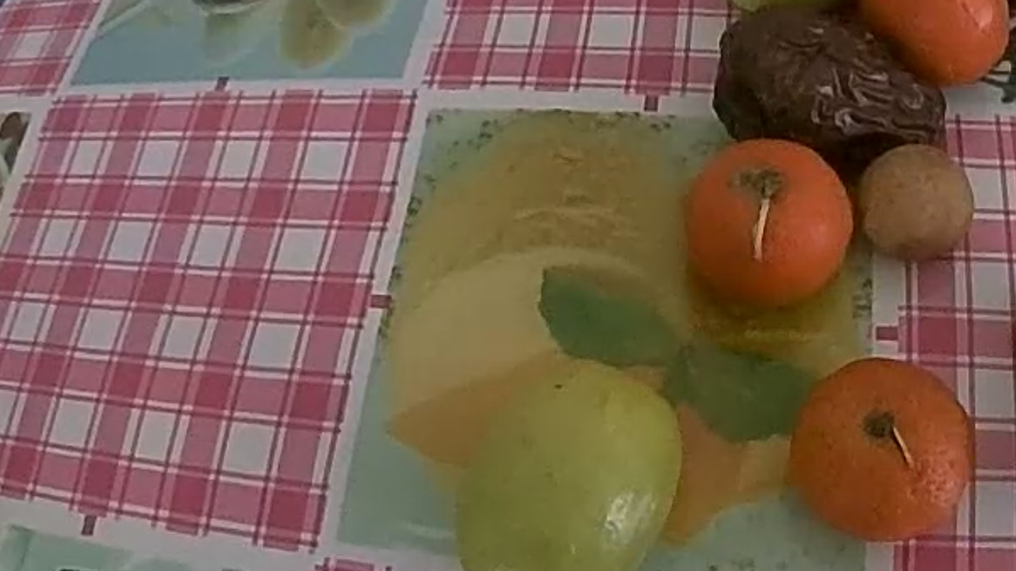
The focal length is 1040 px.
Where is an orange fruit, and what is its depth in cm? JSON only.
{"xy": [884, 441], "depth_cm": 18.6}
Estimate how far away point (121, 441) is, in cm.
23.8
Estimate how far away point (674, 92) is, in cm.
26.2
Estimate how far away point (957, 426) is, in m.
0.187
